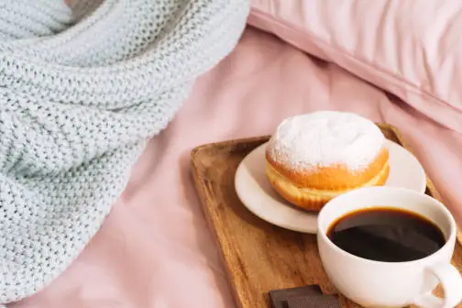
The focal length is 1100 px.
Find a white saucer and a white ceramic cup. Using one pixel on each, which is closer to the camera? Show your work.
White saucer: at (299, 217), depth ≈ 79.1 cm
White ceramic cup: at (390, 275), depth ≈ 68.4 cm
Depths: 68.4 < 79.1
Closer: white ceramic cup
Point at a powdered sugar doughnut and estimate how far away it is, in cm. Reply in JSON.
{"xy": [324, 157], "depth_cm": 77.4}
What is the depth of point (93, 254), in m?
0.783
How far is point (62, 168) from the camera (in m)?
0.788
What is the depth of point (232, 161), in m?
0.868
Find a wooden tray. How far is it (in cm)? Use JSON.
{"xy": [302, 267], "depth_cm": 75.9}
